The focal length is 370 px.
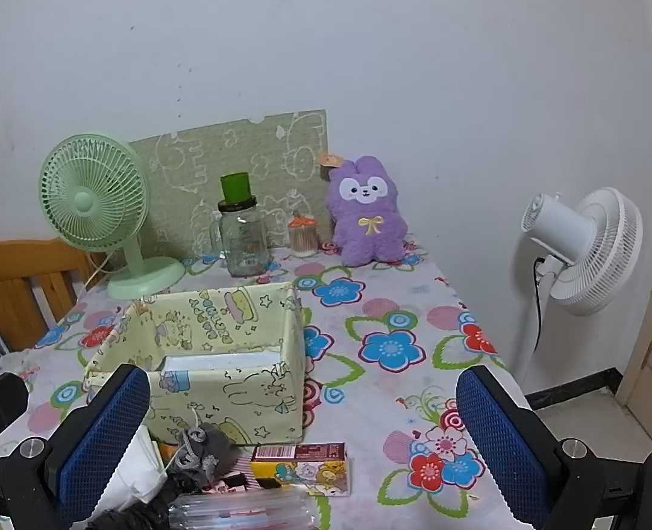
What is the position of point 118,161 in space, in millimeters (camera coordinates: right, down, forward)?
(-333, -167, 515)

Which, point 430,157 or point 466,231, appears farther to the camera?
point 466,231

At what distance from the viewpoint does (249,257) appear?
66.6 centimetres

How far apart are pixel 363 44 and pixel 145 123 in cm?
48.6

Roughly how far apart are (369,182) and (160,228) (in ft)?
1.55

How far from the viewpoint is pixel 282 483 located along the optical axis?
0.847 feet

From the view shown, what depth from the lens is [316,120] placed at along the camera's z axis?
715 mm

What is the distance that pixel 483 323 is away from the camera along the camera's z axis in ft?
3.04

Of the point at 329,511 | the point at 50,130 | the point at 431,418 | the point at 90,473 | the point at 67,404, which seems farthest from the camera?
the point at 50,130

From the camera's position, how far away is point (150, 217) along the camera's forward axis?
30.32 inches

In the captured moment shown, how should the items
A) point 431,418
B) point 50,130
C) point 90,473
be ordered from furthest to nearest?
point 50,130 > point 431,418 > point 90,473

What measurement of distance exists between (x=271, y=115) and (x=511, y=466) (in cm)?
74.0

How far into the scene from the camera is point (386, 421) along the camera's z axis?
33.6cm

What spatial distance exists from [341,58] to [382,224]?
13.74 inches

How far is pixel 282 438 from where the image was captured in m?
0.31

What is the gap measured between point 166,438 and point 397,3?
2.731ft

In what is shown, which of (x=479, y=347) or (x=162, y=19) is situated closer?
(x=479, y=347)

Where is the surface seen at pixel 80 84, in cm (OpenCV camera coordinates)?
(-54.6, -40.9, 62.7)

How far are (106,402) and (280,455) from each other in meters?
0.20

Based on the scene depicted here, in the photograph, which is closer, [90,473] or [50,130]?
[90,473]

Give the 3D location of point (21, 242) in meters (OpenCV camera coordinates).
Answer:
(-0.791, -0.058, 0.727)

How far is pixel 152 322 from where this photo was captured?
0.42 meters

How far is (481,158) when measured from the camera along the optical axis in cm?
75.9
